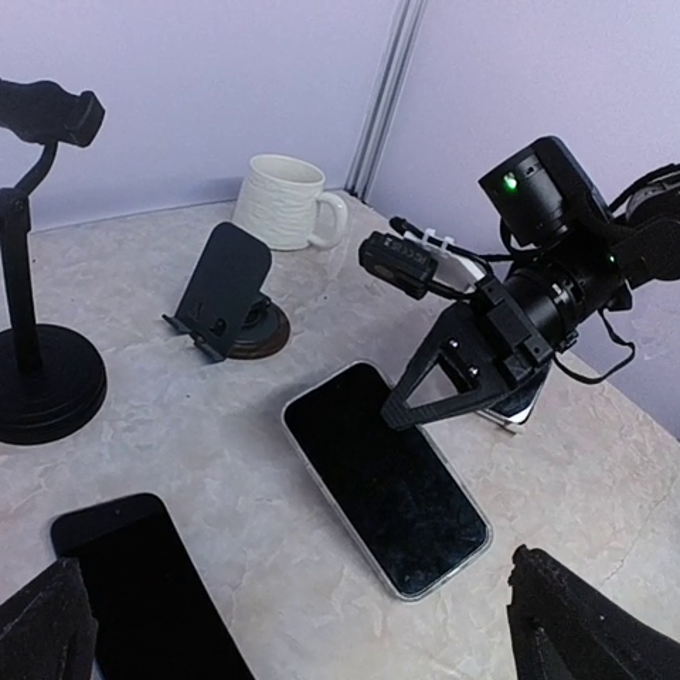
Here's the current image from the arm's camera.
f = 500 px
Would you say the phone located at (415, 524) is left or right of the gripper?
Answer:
Right.
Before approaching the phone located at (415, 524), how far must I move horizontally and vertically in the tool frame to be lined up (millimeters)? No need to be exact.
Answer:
74 millimetres to the right, 137 millimetres down.
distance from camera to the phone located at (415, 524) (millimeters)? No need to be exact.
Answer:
283 millimetres.
